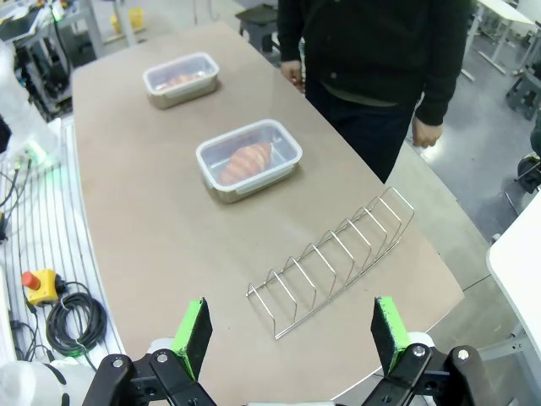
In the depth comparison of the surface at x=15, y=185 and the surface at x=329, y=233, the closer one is the surface at x=329, y=233.
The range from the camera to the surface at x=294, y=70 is 83.3cm.
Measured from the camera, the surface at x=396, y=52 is 56.0cm away.
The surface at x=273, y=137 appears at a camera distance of 65.4cm.
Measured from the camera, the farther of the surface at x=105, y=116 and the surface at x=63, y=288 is the surface at x=105, y=116.
